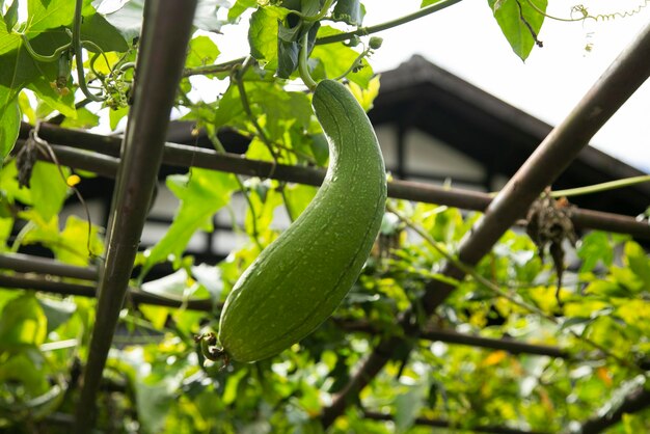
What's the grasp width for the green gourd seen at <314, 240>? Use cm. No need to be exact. To fit around the green gourd seen at <314, 240>, the fingers should spread 7 centimeters.
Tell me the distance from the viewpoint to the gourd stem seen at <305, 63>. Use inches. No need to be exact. From the lens, the gourd stem seen at <305, 63> is about 44 inches away.
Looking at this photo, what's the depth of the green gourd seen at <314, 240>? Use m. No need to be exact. The camera is separated from the green gourd seen at <314, 240> by 1.01 meters.
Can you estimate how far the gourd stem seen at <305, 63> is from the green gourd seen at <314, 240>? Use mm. The vector from the green gourd seen at <314, 240> to the gourd stem seen at <305, 63> has a length of 200 millimeters.
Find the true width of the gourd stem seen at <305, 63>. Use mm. The breadth of the gourd stem seen at <305, 63> is about 9 millimeters.
